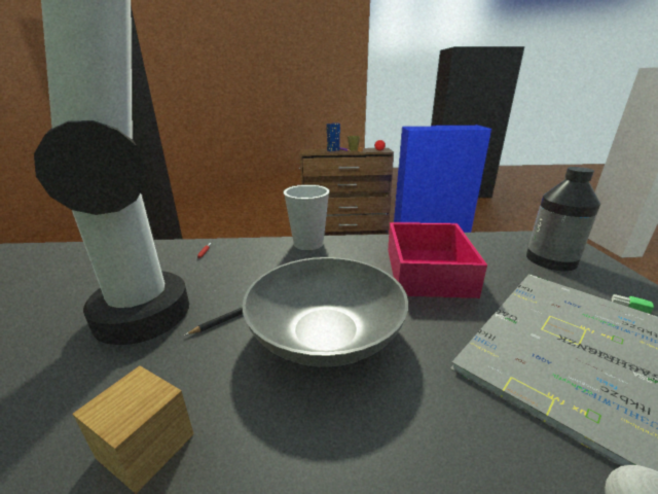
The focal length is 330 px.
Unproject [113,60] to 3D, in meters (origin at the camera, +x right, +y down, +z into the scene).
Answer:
(-0.178, -0.154, 0.276)

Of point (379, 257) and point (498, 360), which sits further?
point (379, 257)

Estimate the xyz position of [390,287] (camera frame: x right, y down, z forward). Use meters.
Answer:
(0.070, 0.046, 0.382)

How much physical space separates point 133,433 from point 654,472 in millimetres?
319

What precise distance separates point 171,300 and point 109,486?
0.576 feet

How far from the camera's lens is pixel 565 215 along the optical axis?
452 millimetres

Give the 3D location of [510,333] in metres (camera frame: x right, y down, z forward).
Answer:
(0.191, 0.091, 0.351)

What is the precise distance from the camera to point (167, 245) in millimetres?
569

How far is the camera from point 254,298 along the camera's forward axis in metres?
0.366

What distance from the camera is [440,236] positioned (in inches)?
20.73

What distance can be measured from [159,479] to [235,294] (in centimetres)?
22.5

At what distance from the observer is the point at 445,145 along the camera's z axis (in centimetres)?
202.6

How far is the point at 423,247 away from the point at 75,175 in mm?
449

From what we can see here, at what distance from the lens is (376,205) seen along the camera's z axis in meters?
2.370

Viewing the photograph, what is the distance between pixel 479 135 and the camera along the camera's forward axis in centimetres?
200.7

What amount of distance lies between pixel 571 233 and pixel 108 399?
1.803ft

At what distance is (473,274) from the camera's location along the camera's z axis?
0.410m

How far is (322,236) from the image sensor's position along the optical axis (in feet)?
1.807

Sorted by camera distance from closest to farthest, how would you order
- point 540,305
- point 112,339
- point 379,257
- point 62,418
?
point 62,418, point 112,339, point 540,305, point 379,257

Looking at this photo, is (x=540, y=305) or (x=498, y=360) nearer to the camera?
(x=498, y=360)

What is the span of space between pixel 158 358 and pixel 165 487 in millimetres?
133

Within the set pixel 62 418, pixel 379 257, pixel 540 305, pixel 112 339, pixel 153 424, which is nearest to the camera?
pixel 153 424

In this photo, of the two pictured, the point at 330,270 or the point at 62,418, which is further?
the point at 330,270
